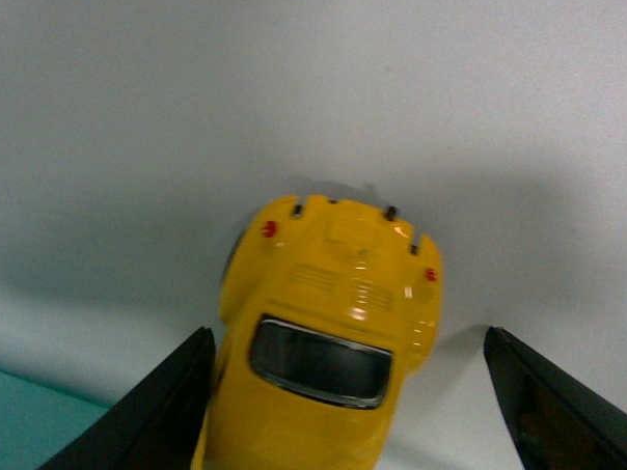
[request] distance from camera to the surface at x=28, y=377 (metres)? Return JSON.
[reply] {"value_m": 0.138}
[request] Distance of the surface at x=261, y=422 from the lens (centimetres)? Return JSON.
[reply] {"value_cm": 7.7}
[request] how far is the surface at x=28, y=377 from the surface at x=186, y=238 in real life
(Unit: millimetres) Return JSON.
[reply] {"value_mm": 88}
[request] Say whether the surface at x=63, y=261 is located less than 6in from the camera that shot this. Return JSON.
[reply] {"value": true}
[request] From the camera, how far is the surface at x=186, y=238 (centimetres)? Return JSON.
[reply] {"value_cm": 10.5}
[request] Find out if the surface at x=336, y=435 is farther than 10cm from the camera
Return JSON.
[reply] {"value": false}
